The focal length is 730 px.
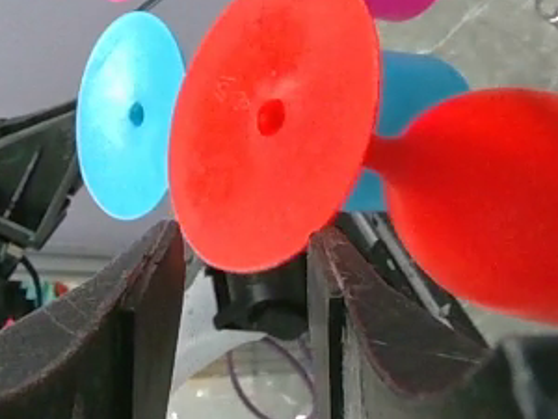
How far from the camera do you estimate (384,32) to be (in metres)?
0.67

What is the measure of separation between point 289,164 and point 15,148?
0.30 meters

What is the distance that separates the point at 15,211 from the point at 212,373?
20.79 inches

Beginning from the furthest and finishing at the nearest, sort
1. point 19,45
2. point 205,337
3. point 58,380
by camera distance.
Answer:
point 19,45 → point 205,337 → point 58,380

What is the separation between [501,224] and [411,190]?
0.03 m

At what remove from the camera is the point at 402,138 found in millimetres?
218

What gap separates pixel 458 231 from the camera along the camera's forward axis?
221mm

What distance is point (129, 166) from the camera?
0.872 feet

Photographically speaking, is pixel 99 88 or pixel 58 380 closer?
pixel 58 380

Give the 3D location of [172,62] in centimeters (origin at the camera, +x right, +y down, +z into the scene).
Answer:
(-3.6, -4.9, 24.1)

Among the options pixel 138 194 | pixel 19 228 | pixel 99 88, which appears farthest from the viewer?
pixel 19 228

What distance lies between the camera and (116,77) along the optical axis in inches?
10.70

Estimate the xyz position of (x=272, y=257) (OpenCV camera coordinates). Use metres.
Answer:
(-0.001, 0.010, 0.162)

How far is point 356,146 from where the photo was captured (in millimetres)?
149

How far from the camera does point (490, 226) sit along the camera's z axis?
8.57 inches

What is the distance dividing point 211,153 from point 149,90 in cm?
7.8

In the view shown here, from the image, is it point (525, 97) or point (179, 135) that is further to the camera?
point (525, 97)

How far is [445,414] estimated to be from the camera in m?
0.04

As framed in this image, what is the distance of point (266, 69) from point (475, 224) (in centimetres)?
8.3

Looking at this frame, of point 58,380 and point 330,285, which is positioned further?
point 330,285

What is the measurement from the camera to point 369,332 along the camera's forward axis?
8.9cm

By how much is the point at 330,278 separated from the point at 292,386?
837 mm

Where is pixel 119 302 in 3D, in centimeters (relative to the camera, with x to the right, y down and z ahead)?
(-2.2, 1.3, 10.1)
